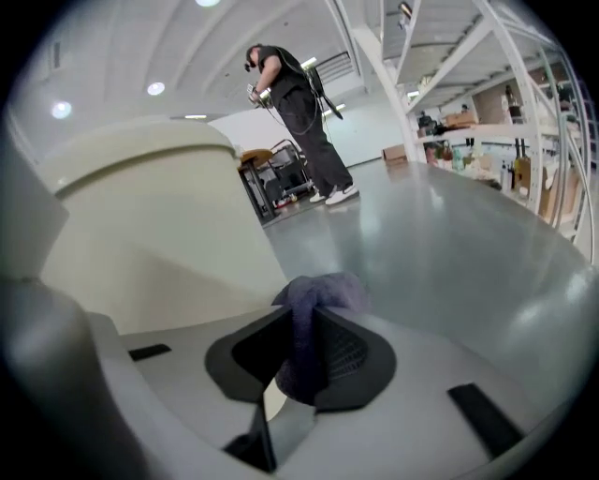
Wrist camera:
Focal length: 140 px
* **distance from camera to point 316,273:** 1.6 feet
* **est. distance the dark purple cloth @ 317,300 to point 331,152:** 4.3 feet
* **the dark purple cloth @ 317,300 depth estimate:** 0.3 feet
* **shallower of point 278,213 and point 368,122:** Point 278,213
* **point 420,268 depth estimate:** 1.0 feet
